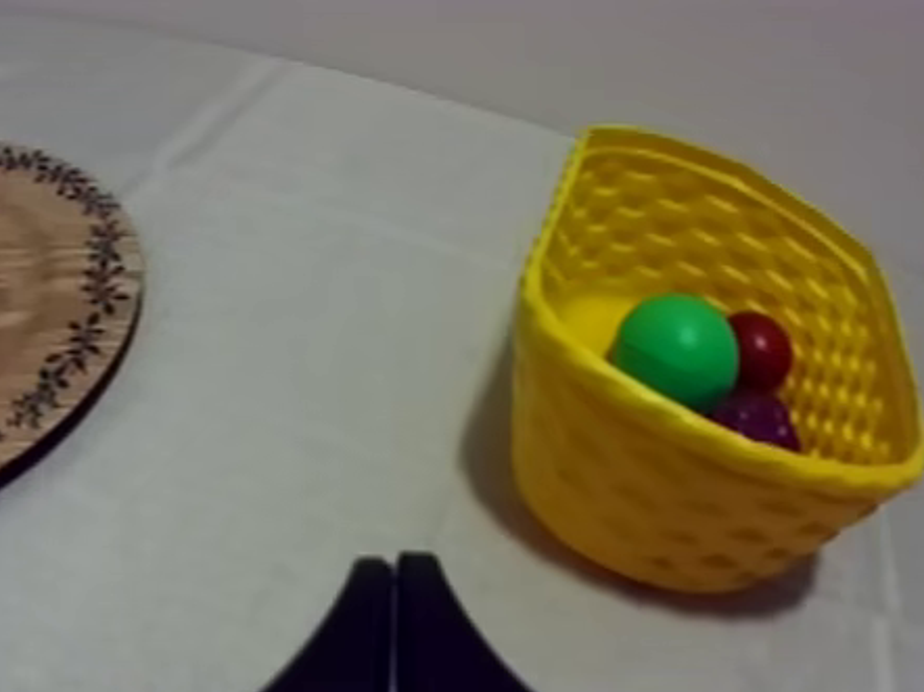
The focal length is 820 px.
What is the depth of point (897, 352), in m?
0.325
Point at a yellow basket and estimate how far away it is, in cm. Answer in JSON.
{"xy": [684, 502], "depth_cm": 27.5}
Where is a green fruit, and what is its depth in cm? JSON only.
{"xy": [674, 348], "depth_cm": 36.9}
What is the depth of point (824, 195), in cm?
58.9
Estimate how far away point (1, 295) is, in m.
0.365
